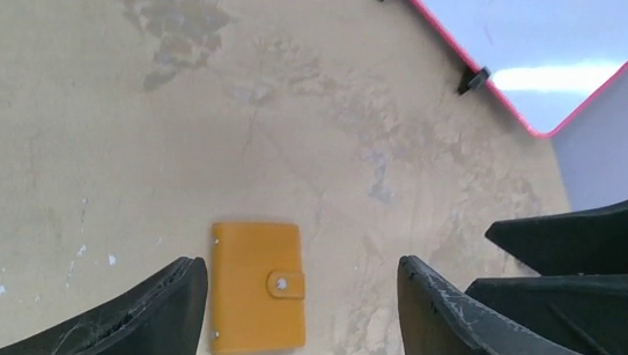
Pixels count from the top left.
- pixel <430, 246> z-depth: 21.4 inches.
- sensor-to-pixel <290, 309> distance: 16.4 inches.
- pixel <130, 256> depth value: 14.8 inches.
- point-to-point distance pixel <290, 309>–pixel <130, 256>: 5.4 inches.
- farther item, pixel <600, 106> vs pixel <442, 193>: Pixel <600, 106>.
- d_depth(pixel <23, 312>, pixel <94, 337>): 9.7 inches.
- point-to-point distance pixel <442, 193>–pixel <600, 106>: 12.7 inches.
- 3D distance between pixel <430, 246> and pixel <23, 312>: 15.1 inches.
